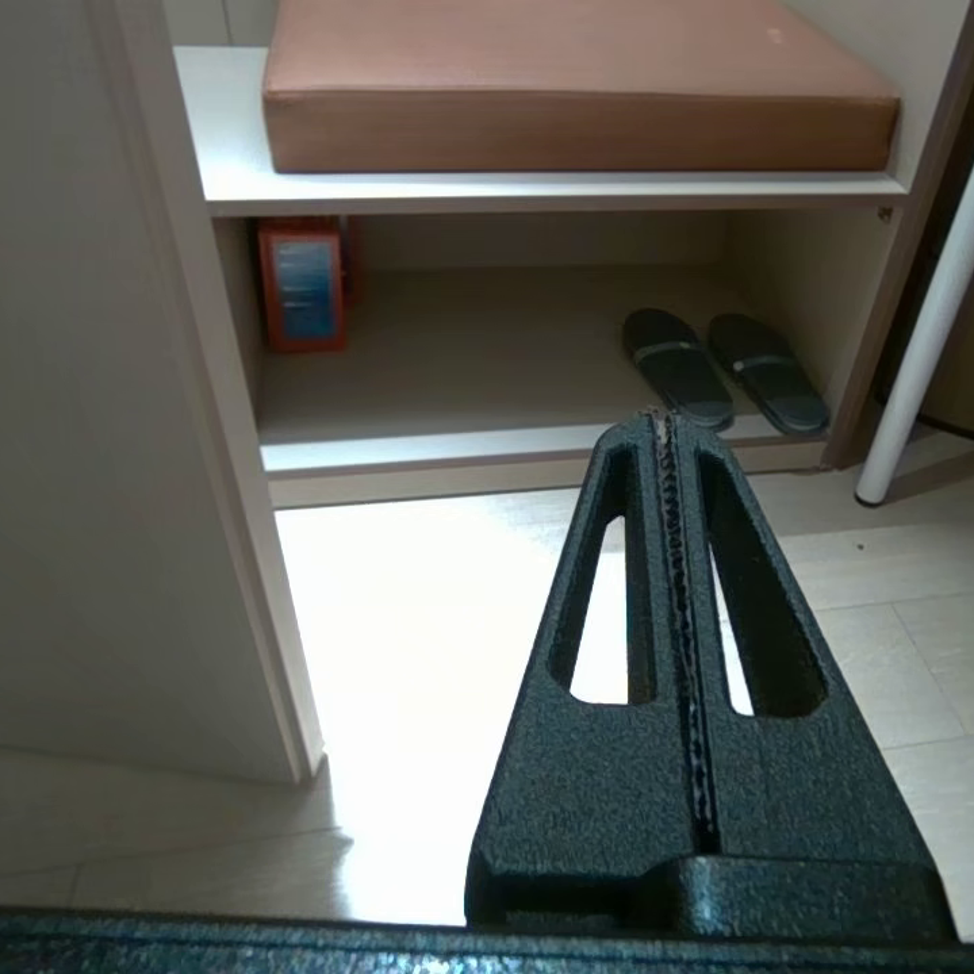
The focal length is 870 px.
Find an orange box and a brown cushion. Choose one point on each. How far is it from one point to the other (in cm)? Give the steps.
Orange box: at (302, 283), depth ≈ 117.5 cm
Brown cushion: at (572, 81), depth ≈ 90.6 cm
Difference across the image ≈ 39.6 cm
Depth difference = 117.5 - 90.6 = 26.9 cm
Distance = sqrt(difference across the image^2 + depth difference^2) = sqrt(39.6^2 + 26.9^2) = 47.9 cm
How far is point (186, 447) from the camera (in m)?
0.565
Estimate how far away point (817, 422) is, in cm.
122.1
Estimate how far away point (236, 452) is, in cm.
58.9
